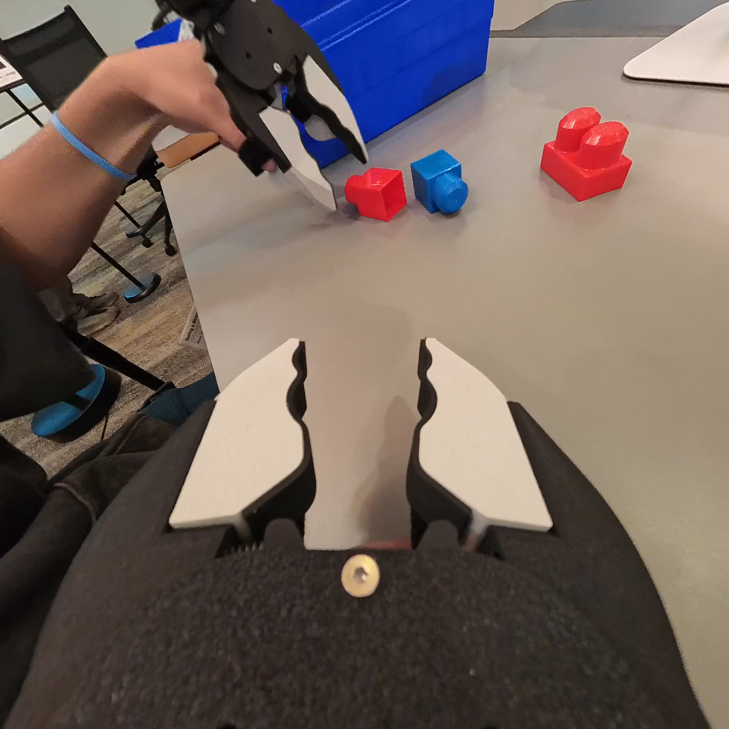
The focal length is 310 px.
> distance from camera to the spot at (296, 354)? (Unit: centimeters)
11.3 centimeters
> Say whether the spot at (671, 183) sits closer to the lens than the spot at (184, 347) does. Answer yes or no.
yes
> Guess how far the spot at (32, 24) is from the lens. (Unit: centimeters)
298.6 centimeters
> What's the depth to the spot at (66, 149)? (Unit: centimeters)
26.6 centimeters
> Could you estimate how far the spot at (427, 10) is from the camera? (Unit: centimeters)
33.6 centimeters
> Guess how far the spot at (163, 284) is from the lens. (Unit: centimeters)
188.8 centimeters
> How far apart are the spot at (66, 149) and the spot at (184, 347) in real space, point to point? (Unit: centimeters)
135.2 centimeters
